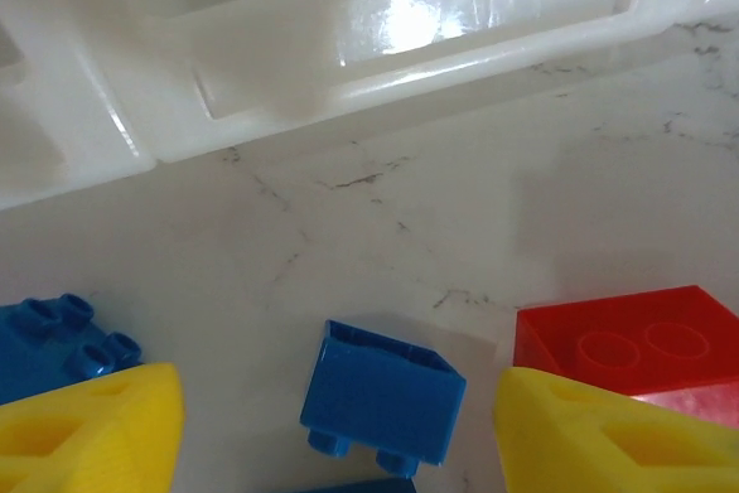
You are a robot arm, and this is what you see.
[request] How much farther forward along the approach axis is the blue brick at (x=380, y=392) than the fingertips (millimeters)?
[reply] 6 millimeters
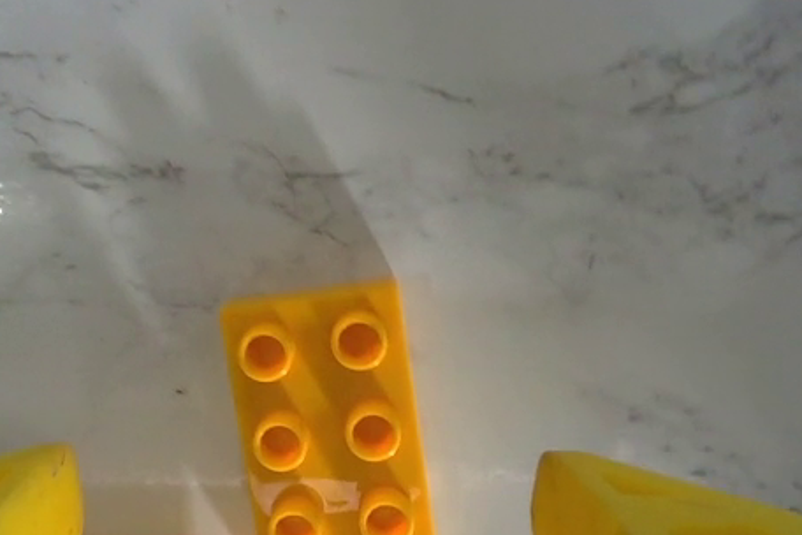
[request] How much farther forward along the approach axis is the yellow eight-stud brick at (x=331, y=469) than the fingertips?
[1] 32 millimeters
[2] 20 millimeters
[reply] 2
